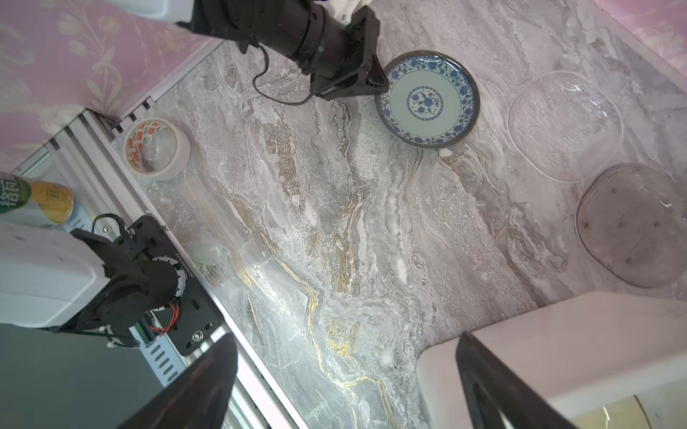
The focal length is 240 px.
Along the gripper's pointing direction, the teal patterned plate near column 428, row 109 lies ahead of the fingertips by 32.4 cm.
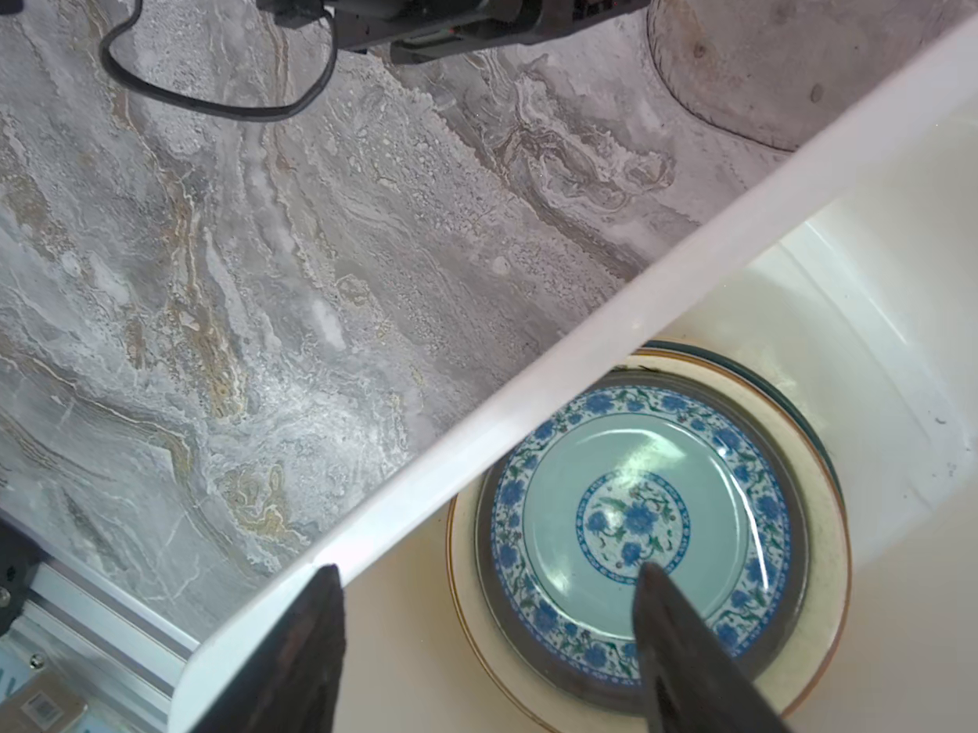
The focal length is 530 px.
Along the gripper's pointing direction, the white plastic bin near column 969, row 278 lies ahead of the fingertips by 13.8 cm.
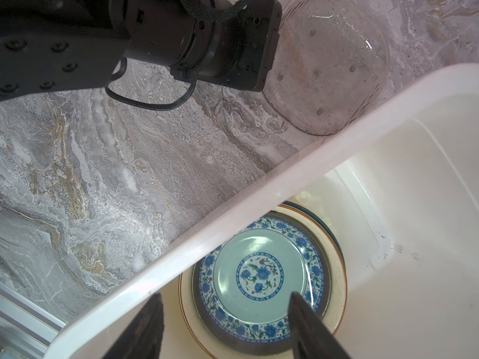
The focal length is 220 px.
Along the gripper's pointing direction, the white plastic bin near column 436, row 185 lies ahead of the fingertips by 10.7 cm.
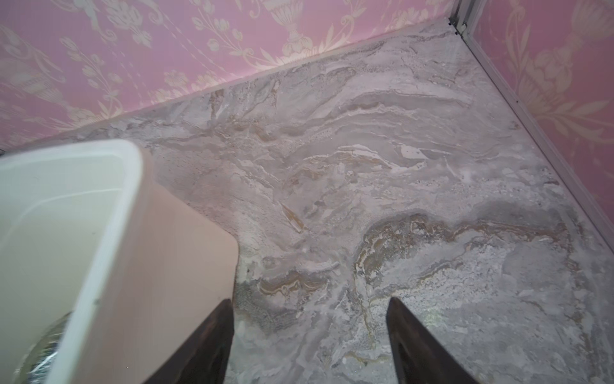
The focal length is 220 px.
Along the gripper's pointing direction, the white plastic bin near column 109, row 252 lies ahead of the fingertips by 2.8 cm.
